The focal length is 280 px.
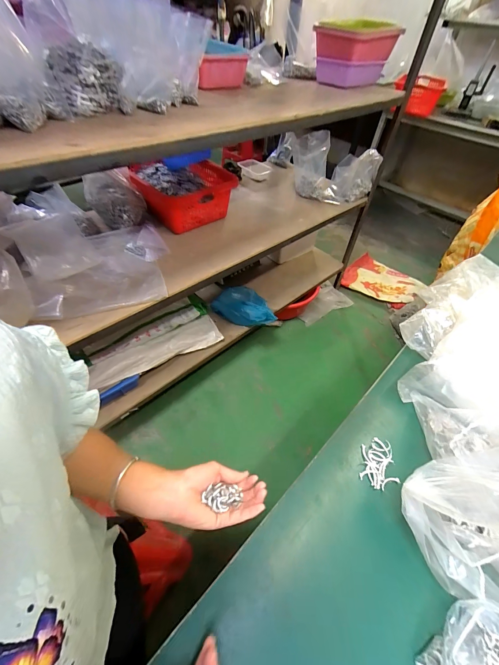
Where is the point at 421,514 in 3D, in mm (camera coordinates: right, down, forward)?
(190, 201, 304)

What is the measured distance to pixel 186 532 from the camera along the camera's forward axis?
0.951 m

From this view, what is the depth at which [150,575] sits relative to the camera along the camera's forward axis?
646mm

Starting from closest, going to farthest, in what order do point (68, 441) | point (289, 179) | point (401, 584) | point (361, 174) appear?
point (68, 441) → point (401, 584) → point (361, 174) → point (289, 179)

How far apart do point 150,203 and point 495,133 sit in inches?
76.39

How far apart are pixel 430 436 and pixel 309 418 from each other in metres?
0.727

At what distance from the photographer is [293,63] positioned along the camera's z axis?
39.53 inches

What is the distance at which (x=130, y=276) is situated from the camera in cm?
84.0

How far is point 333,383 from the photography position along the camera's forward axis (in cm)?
123.3

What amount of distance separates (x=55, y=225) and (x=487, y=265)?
122.4cm

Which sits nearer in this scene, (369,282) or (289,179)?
(289,179)

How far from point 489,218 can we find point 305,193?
0.734 meters

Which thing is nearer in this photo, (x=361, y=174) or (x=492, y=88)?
(x=361, y=174)

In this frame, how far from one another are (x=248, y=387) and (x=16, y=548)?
3.553 feet

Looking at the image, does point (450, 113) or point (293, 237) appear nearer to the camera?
point (293, 237)

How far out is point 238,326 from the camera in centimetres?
123.1

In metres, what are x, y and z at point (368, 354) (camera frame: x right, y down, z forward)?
(0.572, 0.106, 1.321)

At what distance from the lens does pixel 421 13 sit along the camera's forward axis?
172.6 cm

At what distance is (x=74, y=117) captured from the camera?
0.604 meters

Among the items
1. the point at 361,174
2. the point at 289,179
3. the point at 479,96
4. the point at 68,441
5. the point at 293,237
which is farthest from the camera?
the point at 479,96

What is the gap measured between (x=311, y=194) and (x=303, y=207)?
0.278 ft

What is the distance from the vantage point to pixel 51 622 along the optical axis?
7.35 inches

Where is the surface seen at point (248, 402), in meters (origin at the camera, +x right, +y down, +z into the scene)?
(-0.004, 0.305, 1.202)
